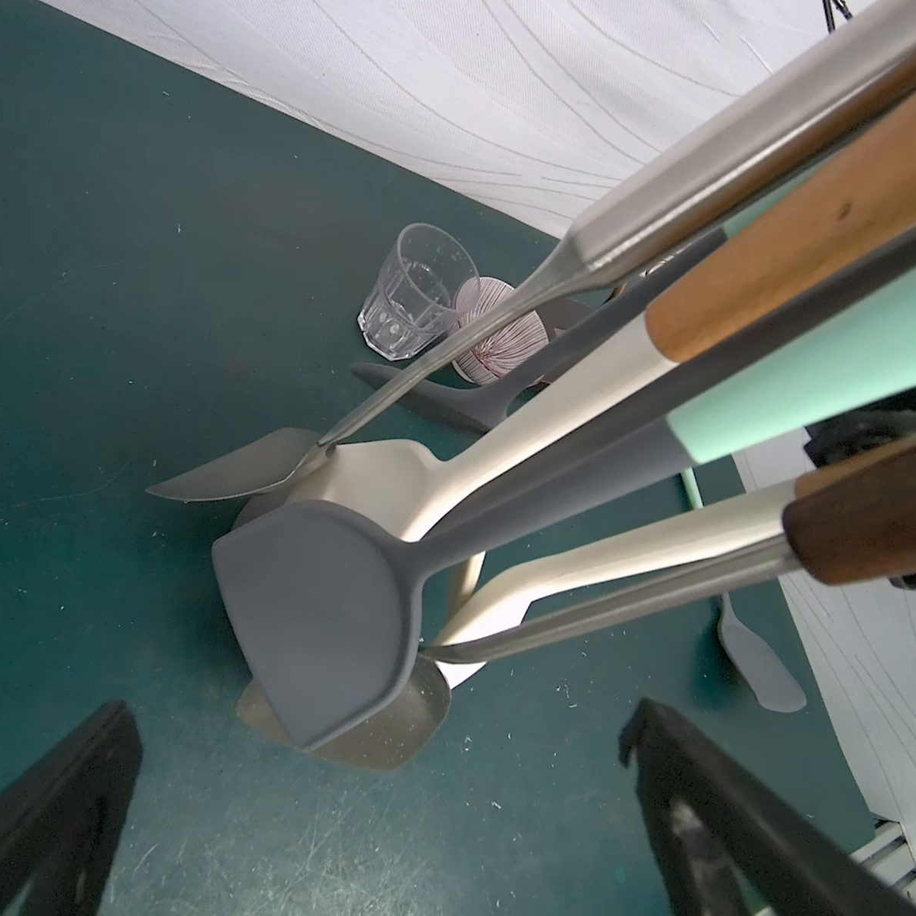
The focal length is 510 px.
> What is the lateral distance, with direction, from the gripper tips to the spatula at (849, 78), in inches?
3.3 in right
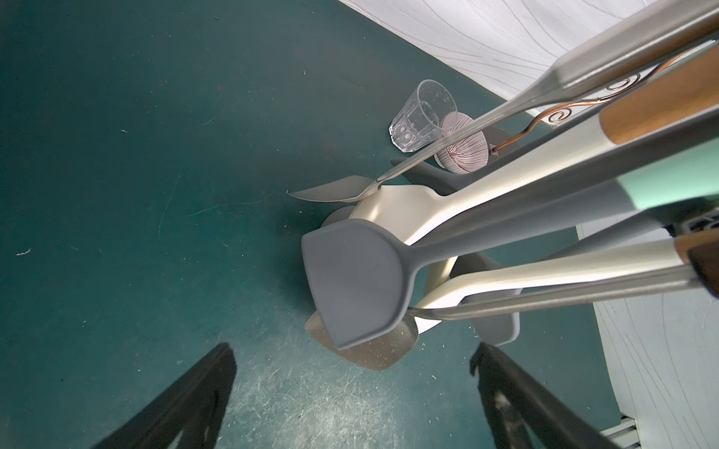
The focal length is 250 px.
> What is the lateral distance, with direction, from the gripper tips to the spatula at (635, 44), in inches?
3.9 in right
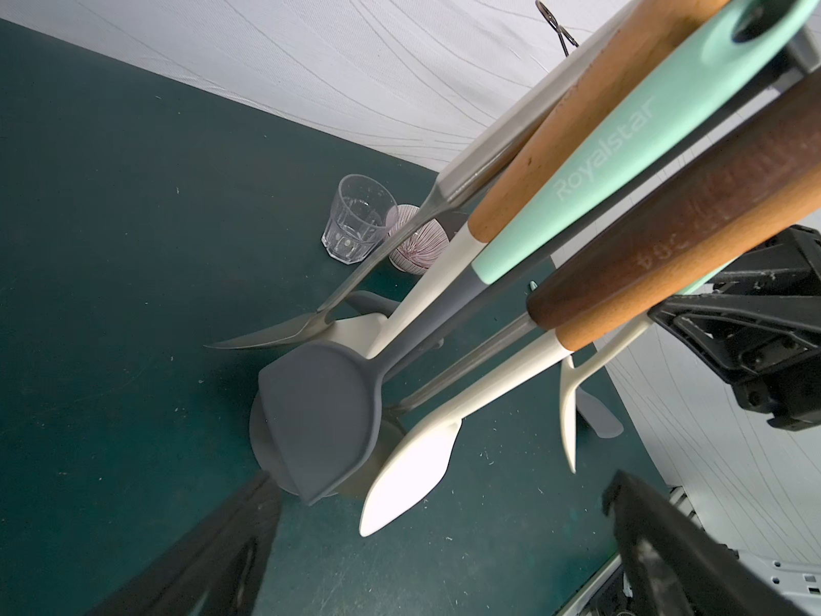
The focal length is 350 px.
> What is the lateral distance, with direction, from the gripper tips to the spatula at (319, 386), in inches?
3.3 in left
